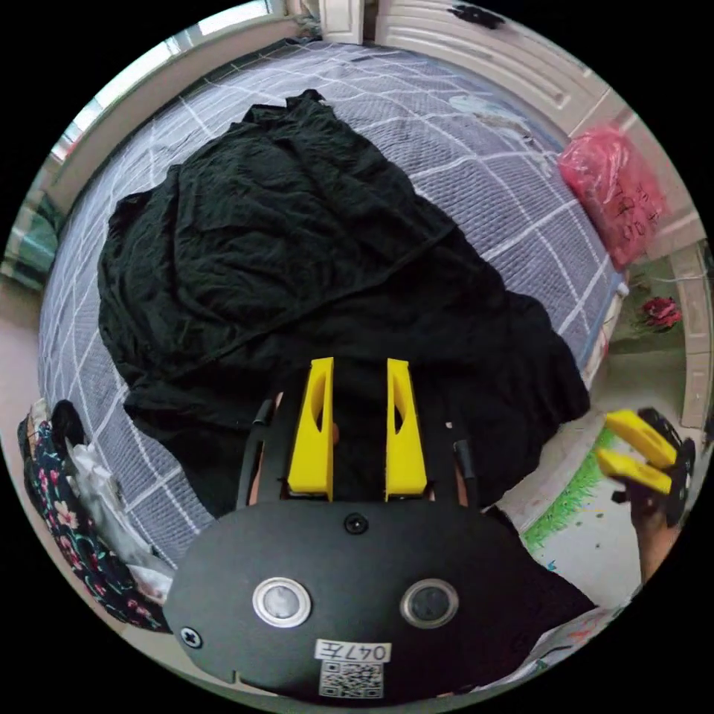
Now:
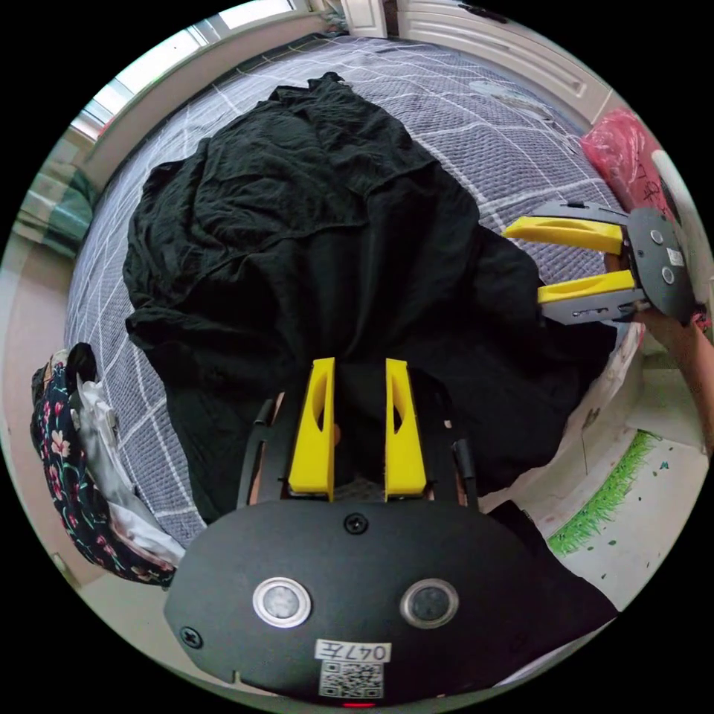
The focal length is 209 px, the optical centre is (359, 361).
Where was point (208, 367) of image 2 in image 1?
[236, 448]
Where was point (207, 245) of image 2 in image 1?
[205, 318]
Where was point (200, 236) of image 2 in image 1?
[193, 307]
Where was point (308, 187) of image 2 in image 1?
[309, 249]
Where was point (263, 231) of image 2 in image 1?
[272, 308]
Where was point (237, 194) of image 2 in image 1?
[224, 250]
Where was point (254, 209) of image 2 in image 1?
[249, 271]
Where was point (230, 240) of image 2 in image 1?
[235, 317]
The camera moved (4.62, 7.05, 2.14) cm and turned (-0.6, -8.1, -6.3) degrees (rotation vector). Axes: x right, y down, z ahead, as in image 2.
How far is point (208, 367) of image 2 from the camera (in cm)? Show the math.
In image 1: (236, 448)
Lens distortion: too large to triangulate
Depth ≈ 18.6 cm
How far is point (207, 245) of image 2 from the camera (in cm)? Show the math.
In image 1: (205, 318)
Lens distortion: too large to triangulate
Depth ≈ 17.6 cm
